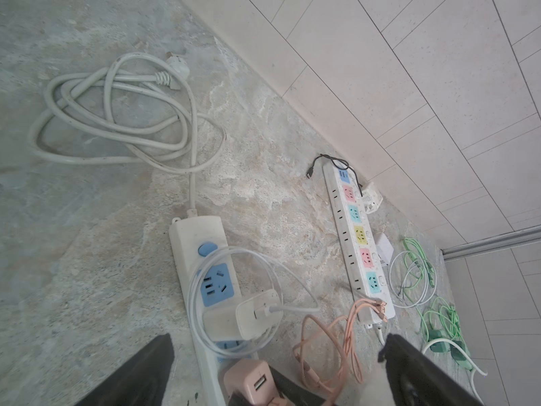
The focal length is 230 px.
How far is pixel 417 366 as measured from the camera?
6.9 cm

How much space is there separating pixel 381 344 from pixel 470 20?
539mm

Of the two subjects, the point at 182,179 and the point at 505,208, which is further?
the point at 505,208

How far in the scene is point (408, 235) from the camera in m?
0.656

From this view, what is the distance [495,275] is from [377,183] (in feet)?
1.582

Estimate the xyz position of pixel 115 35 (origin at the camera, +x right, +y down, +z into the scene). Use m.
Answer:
(-0.200, -0.203, 0.313)

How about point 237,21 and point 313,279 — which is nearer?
point 313,279

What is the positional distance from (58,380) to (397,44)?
0.615 meters

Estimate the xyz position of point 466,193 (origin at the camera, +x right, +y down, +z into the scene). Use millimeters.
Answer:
(558, -24, 624)

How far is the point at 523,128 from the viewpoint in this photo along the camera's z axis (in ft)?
1.559

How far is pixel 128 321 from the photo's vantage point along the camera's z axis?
0.660 ft

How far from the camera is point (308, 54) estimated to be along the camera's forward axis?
0.469 metres

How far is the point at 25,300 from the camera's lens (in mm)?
172

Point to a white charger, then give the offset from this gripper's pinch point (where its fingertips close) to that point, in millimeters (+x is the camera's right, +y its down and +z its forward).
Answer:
(246, 316), offset (-21, 27, 83)

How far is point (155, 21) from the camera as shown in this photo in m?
0.366

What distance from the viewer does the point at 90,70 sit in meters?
0.272

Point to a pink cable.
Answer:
(323,348)

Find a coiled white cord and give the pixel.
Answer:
(116, 116)

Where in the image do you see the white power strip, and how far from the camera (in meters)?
(194, 239), 0.235 meters

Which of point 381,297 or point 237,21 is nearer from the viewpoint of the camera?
point 381,297

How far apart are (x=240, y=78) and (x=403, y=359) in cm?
46.6
